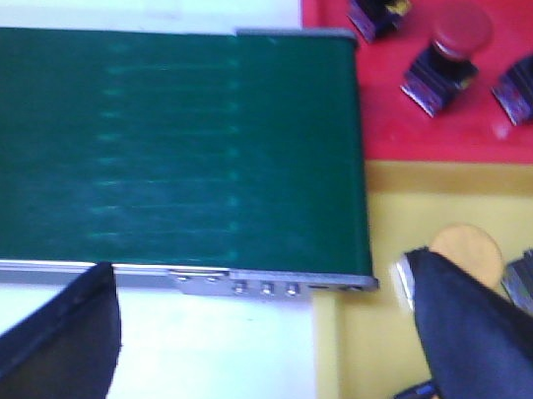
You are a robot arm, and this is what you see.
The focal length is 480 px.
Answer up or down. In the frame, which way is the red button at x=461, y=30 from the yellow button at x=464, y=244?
Up.
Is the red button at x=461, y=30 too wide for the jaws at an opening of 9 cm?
No.
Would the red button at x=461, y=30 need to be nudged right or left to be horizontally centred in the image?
Left.
